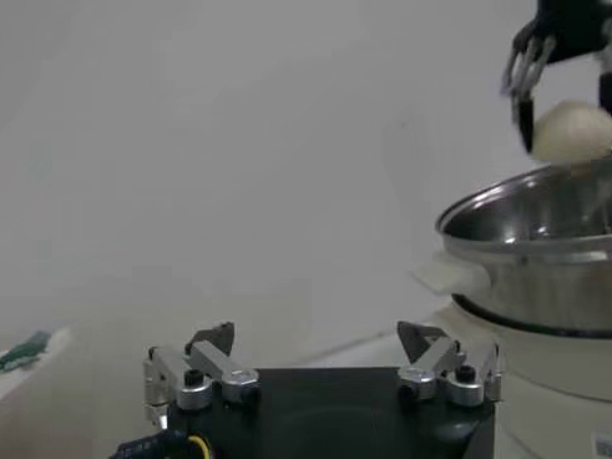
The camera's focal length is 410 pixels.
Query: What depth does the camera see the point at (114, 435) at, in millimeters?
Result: The point at (114, 435) sits about 664 millimeters away.
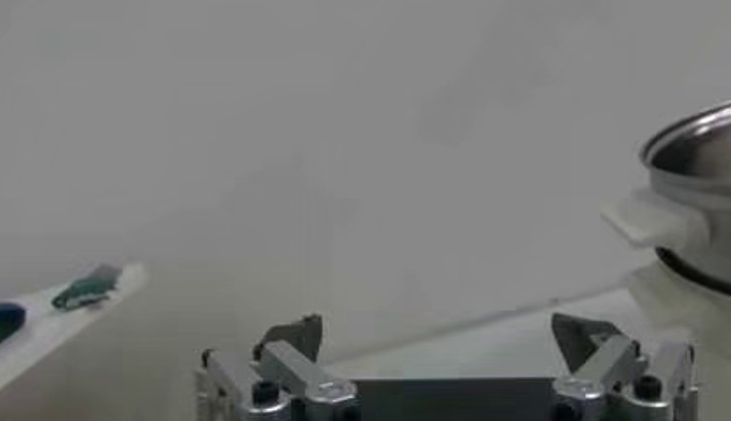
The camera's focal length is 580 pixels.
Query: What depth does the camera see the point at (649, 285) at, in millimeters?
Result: The point at (649, 285) sits about 401 millimeters away.
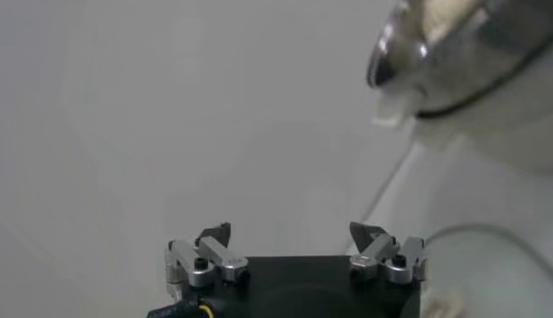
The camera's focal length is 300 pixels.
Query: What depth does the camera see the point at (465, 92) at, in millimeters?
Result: The point at (465, 92) sits about 282 millimeters away.
